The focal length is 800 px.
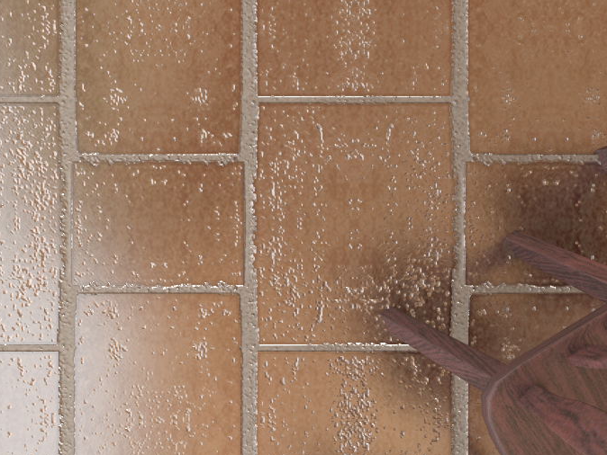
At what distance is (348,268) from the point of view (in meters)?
1.67

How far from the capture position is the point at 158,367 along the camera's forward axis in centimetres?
165

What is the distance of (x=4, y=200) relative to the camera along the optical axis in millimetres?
1654

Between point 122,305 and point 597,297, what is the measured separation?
93cm

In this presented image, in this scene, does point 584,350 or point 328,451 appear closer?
point 584,350

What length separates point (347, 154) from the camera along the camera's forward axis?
1.68 meters

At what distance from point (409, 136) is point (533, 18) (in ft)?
1.17

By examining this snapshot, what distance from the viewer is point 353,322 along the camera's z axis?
5.46 ft

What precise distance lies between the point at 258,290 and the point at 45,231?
46cm

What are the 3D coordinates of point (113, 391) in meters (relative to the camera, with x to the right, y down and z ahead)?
(-0.40, 0.34, 1.64)

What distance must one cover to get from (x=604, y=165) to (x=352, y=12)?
2.01 feet

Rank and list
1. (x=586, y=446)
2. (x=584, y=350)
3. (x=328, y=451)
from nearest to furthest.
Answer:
(x=586, y=446)
(x=584, y=350)
(x=328, y=451)

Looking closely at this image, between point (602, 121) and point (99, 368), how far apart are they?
1.17 meters

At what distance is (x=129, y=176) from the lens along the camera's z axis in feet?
5.45

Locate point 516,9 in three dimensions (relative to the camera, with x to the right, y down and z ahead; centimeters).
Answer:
(44, -45, 170)

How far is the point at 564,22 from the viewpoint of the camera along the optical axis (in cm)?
170

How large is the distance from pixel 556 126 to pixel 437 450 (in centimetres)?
72

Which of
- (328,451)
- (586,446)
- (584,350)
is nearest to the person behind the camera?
(586,446)

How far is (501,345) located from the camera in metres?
1.67

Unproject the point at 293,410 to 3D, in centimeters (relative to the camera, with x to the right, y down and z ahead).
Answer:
(-2, 38, 165)

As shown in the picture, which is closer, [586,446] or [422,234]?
[586,446]

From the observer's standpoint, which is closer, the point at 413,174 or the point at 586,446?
the point at 586,446

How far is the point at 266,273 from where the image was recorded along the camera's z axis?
1.66 m
